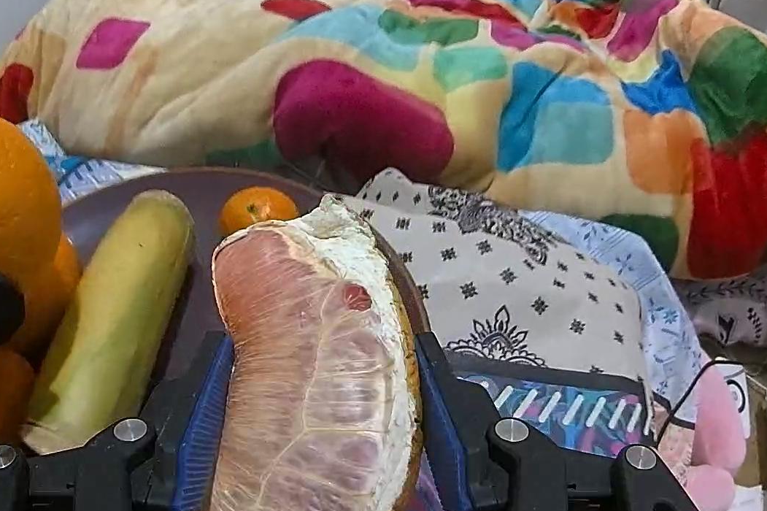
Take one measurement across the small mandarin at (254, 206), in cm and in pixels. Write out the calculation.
Real span: about 3.0 cm
Edges: (219, 216), (291, 197)
Span in the image = sqrt((291 - 219)^2 + (216 - 197)^2) = 74 px
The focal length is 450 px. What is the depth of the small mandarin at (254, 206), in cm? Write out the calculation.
Depth = focal length * real span / span in the image = 450 * 3.0 / 74 = 18.2 cm
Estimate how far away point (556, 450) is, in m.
0.068
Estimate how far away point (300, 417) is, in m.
0.096
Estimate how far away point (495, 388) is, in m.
0.151
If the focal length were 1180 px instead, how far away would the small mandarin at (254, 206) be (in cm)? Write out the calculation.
Depth = focal length * real span / span in the image = 1180 * 3.0 / 74 = 47.8 cm
